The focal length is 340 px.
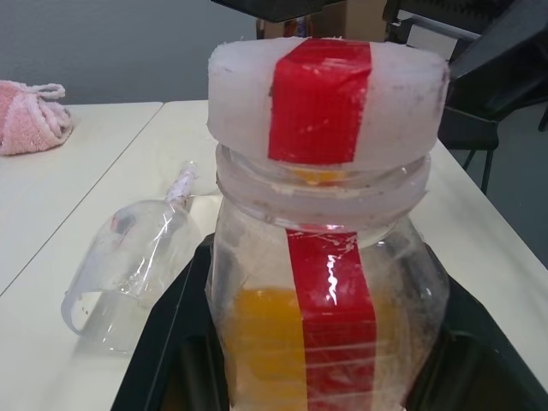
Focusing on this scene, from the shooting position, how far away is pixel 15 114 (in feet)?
1.351

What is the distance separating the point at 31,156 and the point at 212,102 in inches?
18.98

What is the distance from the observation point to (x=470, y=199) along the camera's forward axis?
322 mm

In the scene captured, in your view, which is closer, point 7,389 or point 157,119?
point 7,389

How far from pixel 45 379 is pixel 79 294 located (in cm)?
6.3

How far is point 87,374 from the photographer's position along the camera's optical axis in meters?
0.196

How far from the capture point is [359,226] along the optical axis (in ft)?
0.198

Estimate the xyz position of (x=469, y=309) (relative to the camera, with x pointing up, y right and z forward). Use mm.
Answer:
(-19, 37, 63)

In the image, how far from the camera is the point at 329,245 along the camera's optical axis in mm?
60

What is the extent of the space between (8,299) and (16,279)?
0.020m

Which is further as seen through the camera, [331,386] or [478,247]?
[478,247]

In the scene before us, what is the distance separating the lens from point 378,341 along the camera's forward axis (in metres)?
0.058

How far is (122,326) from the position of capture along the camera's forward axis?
21.9 cm

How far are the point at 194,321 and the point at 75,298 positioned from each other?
6.09 inches

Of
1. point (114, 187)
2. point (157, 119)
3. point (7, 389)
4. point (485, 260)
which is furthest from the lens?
point (157, 119)

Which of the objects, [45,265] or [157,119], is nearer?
[45,265]

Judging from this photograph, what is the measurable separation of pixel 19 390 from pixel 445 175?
1.294ft

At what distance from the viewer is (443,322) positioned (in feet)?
0.201

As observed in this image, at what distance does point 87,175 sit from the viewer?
389mm

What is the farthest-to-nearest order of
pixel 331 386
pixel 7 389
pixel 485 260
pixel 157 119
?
pixel 157 119, pixel 485 260, pixel 7 389, pixel 331 386

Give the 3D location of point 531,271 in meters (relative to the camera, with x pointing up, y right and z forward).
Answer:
(-0.047, 0.188, 0.247)

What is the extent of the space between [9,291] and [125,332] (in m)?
0.111

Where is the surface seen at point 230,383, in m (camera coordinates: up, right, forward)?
(-0.034, -0.009, 0.065)
